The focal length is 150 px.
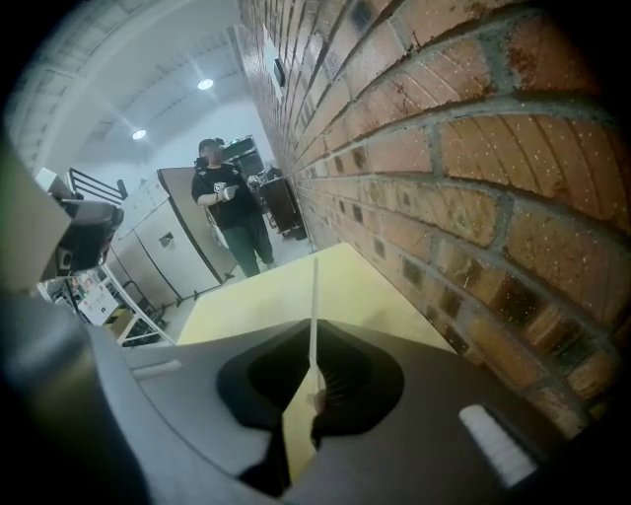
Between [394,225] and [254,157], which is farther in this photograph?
[254,157]

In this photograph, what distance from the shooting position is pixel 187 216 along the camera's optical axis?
5.390 ft

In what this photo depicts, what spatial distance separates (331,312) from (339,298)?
0.128 feet

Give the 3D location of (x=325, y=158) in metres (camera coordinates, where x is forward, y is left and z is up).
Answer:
(0.391, -0.028, 0.260)

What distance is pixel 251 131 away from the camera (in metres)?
3.944

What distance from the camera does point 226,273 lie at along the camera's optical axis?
2161 mm

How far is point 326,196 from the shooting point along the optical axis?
1.806 feet

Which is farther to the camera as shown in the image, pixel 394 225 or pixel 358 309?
pixel 358 309

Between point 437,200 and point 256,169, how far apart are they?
5.714 m

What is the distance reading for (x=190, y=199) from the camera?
5.707 ft

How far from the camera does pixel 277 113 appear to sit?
78.2cm

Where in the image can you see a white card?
[315, 296]

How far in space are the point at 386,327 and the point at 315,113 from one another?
511 millimetres

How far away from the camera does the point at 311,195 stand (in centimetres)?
86.9

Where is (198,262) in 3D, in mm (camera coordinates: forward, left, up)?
(1782, 1659, -201)

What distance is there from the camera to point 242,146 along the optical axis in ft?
13.713

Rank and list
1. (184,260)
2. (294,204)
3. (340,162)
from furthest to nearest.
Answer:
(294,204), (184,260), (340,162)

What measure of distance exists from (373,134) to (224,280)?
2508 mm
